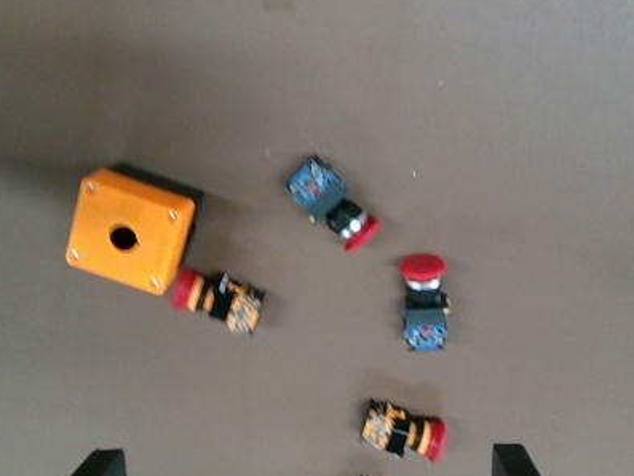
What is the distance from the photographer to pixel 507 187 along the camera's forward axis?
0.496 m

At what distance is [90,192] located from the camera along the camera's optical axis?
18.43 inches

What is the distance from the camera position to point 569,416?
56.2 centimetres

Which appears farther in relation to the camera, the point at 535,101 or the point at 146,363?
the point at 146,363

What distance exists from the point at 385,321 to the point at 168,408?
0.226 metres

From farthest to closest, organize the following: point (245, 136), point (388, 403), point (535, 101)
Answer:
point (388, 403) > point (245, 136) > point (535, 101)

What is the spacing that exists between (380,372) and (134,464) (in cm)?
26.7

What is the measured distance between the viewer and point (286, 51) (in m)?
0.477

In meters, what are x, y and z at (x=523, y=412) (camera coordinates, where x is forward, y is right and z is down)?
(0.566, 0.192, 0.162)

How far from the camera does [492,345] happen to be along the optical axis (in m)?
0.546

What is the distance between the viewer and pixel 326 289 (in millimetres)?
542

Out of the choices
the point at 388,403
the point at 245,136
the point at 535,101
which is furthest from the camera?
the point at 388,403

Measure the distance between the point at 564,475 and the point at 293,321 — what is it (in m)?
0.303

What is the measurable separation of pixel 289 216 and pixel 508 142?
0.188 m

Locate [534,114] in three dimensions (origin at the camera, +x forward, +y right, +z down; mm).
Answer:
(473, 170, -97)

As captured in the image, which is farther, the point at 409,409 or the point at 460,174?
the point at 409,409

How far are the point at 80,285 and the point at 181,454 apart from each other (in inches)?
7.66

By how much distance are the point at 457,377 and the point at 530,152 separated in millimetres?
214

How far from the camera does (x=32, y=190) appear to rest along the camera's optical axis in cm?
53.8

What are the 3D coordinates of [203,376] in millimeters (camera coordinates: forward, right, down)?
(585, -105, 128)

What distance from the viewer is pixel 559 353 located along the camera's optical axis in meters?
0.542

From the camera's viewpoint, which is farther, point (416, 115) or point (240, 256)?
point (240, 256)

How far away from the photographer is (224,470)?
62.0 cm
